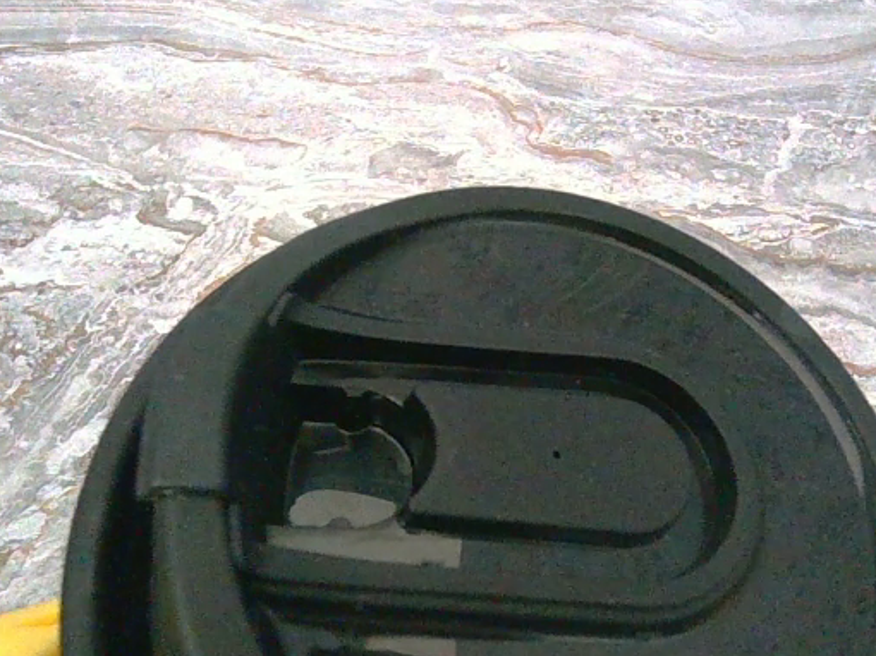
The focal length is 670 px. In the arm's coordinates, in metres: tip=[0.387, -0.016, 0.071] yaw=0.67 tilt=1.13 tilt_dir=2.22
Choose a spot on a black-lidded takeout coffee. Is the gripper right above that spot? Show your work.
Black-lidded takeout coffee: pixel (507, 512)
Spot straight below the gripper: (499, 611)
Offset right in the picture ≈ 0.000 m
Offset up in the picture ≈ 0.000 m
Picture right, in the arm's axes = (cos(yaw), sin(yaw)) = (cos(0.67), sin(0.67)) = (0.784, 0.621)
Picture up, in the arm's axes = (-sin(yaw), cos(yaw)) = (-0.621, 0.784)
Move = offset right · picture right + offset up · picture up = 0.000 · (0.784, 0.621) + 0.000 · (-0.621, 0.784) = (0.000, 0.000) m
New position = tip + move = (0.387, -0.016) + (0.000, 0.000) = (0.387, -0.016) m
Length of the move = √(0.000² + 0.000²) = 0.000 m
Lined up (within 0.02 m)? 0.000 < 0.02, so yes
